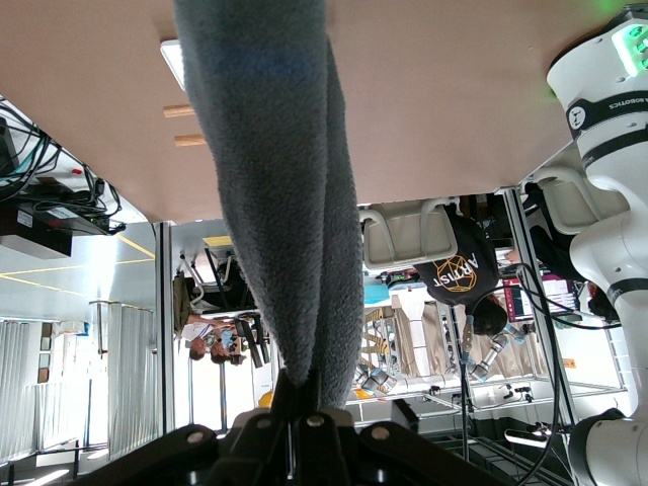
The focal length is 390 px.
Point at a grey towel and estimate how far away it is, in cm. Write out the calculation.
Location: (278, 203)
Edge pixels: (223, 210), (353, 184)
Span in pixels = √((353 − 223)² + (210 − 184)²) = 133 px
True span ≈ 5.6 cm
Depth = focal length × true span ÷ span in pixels = 390 × 5.6 ÷ 133 = 16.4 cm
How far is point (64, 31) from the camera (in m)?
0.524
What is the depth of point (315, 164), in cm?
15.4
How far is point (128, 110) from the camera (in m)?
0.690
